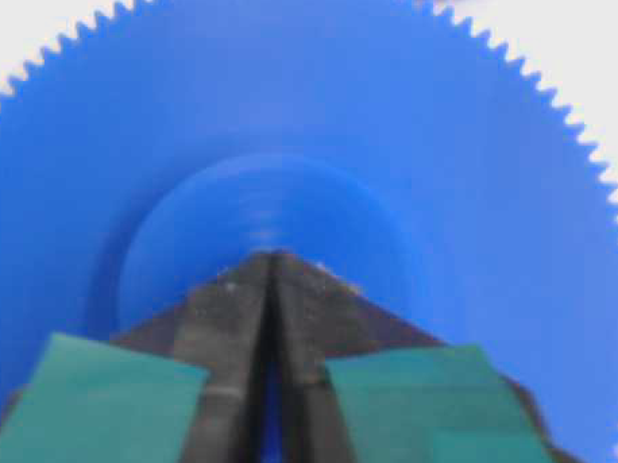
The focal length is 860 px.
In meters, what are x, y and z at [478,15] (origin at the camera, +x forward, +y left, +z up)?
(0.185, -0.036, 0.045)

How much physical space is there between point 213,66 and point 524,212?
0.07 m

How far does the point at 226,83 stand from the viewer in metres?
0.17

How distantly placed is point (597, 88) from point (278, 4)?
0.220 ft

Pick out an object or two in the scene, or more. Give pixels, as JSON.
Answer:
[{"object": "hub", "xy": [274, 234]}]

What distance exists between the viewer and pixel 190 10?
0.569 ft

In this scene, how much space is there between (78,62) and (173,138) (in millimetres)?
25

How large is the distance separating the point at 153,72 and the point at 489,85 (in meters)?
0.07

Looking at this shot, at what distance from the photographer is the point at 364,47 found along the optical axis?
176 millimetres

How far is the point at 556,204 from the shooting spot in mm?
175

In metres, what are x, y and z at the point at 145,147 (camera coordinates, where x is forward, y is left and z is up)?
(0.171, 0.033, 0.017)

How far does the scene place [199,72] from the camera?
173mm

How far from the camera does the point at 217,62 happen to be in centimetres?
17.3

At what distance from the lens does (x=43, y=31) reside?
0.582 feet

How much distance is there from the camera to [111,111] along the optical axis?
0.17 m
